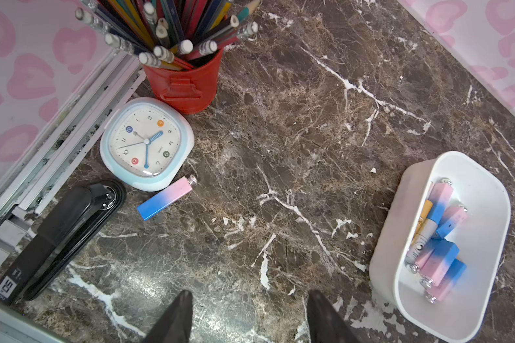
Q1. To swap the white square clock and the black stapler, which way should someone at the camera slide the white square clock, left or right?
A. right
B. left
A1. B

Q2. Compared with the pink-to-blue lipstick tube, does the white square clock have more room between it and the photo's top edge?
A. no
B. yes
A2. A

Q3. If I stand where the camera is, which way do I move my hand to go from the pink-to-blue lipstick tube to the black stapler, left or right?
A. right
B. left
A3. B

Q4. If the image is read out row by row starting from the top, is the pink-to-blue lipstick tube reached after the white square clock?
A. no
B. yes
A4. B

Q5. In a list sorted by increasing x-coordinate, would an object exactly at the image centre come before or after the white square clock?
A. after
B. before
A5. A

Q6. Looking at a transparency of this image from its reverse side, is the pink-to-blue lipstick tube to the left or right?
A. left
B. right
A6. B

